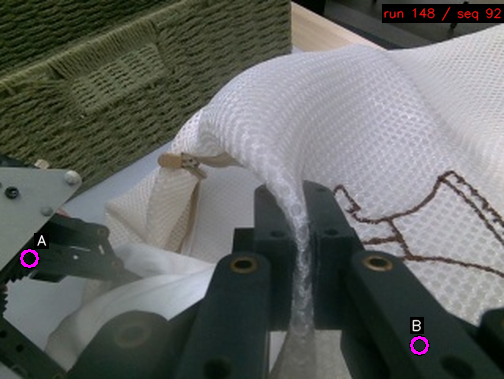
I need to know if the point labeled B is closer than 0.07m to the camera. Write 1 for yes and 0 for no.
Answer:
1
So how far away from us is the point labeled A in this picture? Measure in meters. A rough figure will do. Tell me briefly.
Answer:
I'd say 0.19m.
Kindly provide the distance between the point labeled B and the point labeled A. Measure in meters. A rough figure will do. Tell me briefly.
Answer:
The distance is about 0.20m.
